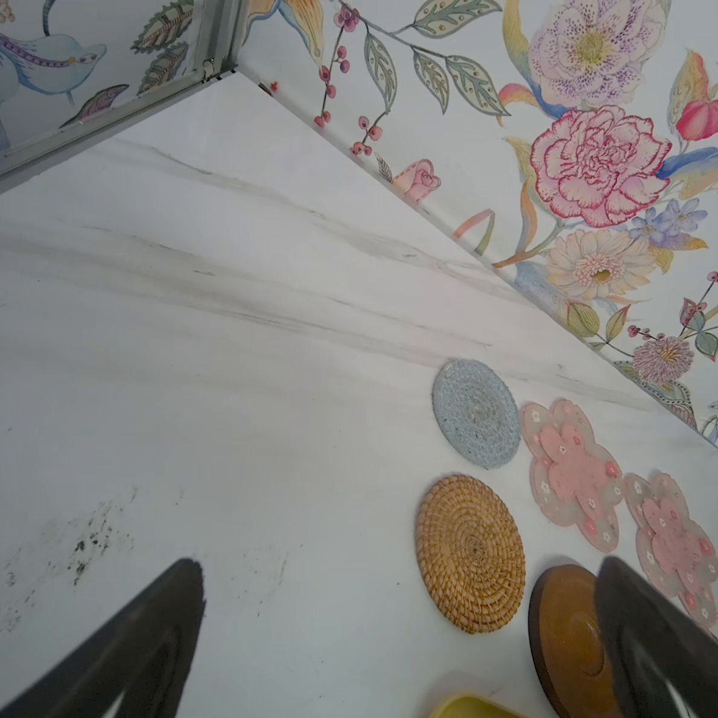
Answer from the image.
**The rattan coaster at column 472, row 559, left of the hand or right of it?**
right

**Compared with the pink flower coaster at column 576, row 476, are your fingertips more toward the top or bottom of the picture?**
bottom

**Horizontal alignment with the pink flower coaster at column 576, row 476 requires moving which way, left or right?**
right

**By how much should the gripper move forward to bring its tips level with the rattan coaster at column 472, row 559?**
15.4 centimetres

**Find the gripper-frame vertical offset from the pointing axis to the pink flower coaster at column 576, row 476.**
down: 21.7 centimetres

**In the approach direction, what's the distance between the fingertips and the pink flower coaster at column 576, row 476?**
26.9 centimetres

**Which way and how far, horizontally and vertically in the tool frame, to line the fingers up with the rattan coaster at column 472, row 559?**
right: 5.9 centimetres, down: 18.9 centimetres

